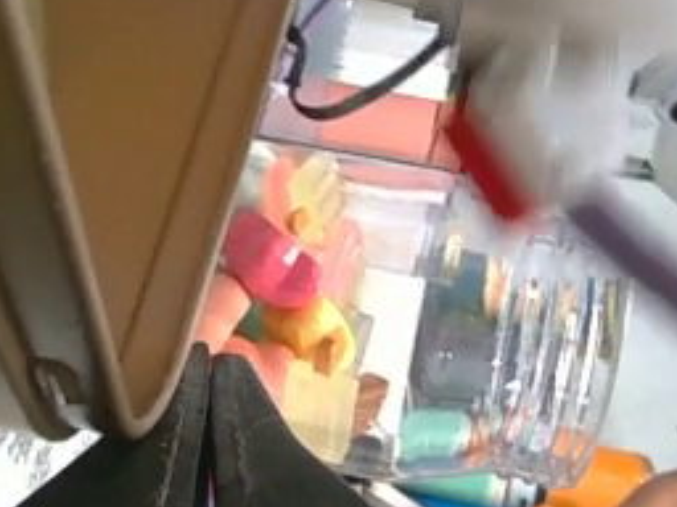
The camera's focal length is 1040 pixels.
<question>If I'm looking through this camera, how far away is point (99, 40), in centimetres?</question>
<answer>17.3 centimeters</answer>
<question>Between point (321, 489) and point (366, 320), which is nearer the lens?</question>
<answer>Point (321, 489)</answer>
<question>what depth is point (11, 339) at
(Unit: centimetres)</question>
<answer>9.1 centimeters</answer>
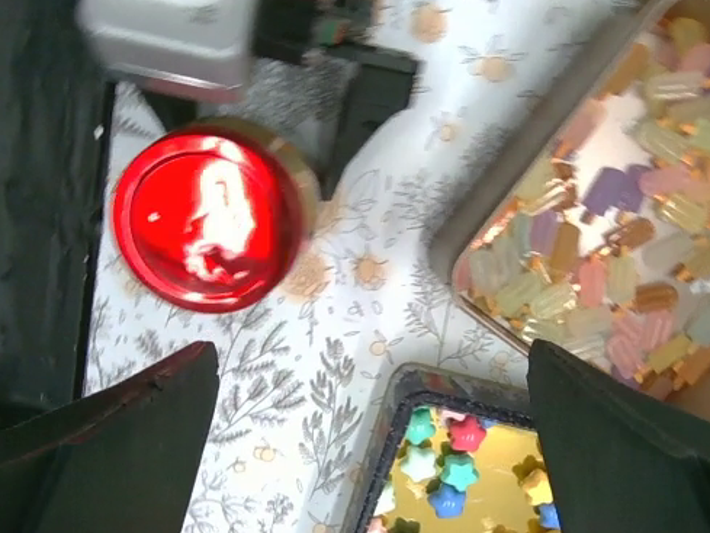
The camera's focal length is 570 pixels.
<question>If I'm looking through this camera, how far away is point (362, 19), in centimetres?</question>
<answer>20.2 centimeters</answer>
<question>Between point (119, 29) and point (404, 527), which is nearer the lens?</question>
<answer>Point (119, 29)</answer>
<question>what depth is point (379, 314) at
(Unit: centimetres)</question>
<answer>34.1 centimeters</answer>
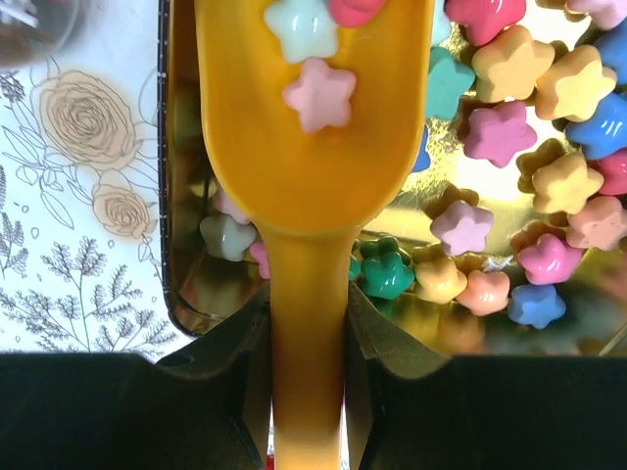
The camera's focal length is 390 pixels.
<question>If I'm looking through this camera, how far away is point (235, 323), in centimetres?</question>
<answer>9.9 centimeters</answer>
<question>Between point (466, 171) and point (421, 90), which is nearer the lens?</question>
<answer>Point (421, 90)</answer>
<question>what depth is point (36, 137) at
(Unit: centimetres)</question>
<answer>15.9 centimeters</answer>
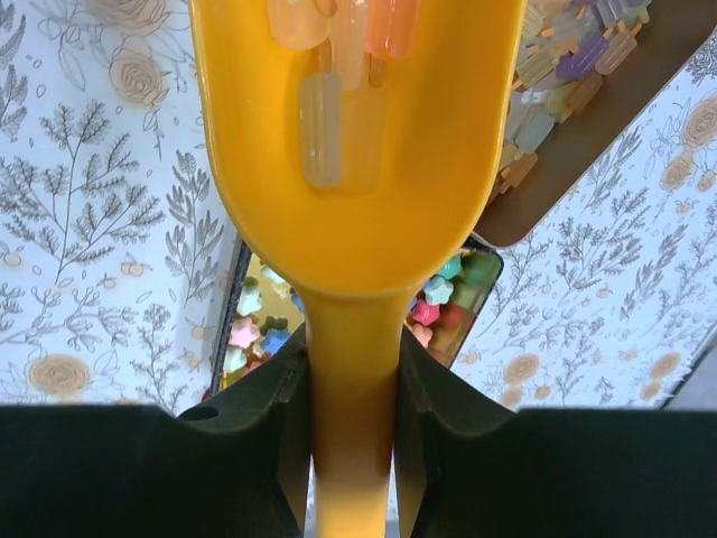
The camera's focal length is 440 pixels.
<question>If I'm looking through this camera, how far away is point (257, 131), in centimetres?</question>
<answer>8.9 centimeters</answer>
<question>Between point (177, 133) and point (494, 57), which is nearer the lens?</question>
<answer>Point (494, 57)</answer>
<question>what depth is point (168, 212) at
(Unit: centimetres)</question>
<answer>27.8 centimeters</answer>
